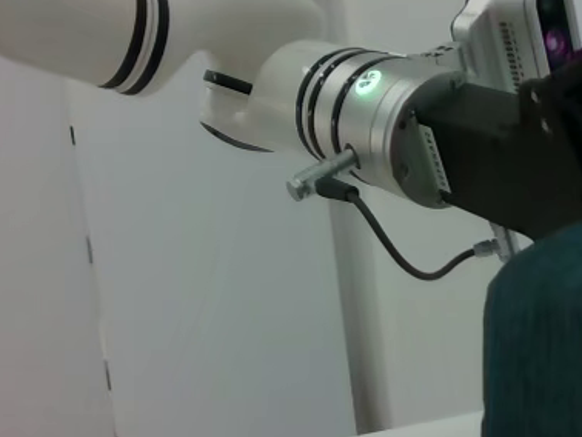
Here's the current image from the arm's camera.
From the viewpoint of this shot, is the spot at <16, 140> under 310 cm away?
Yes
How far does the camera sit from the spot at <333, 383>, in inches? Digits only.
55.9
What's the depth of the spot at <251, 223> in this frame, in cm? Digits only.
139.6
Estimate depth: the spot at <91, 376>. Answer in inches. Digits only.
54.9
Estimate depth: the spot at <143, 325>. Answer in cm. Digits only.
140.4
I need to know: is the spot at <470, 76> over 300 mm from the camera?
Yes
